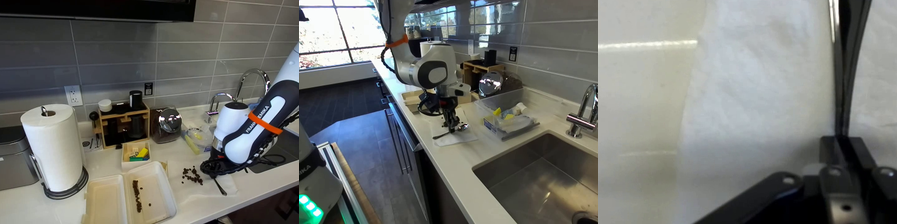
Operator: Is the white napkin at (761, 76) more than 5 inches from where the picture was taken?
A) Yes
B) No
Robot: A) Yes
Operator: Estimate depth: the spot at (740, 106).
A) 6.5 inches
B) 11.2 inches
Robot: A) 6.5 inches
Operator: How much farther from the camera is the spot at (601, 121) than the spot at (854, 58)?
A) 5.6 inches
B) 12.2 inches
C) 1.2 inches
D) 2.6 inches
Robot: C) 1.2 inches
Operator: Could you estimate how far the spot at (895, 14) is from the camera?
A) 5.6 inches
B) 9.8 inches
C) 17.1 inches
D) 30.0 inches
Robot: A) 5.6 inches
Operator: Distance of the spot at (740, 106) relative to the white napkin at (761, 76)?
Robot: 0.7 inches
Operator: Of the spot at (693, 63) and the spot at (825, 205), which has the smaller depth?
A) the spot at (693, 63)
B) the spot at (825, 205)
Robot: B) the spot at (825, 205)
